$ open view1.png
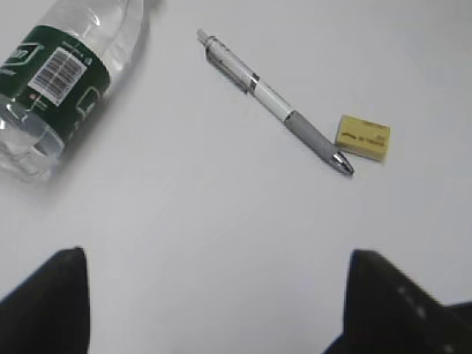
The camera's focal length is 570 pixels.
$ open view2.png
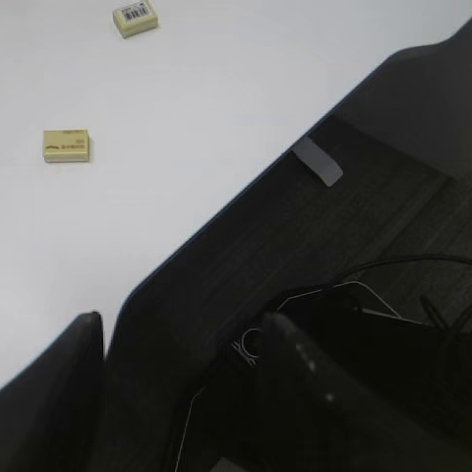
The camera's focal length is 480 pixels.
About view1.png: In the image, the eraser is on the right.
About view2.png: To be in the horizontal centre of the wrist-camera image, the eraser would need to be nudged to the right.
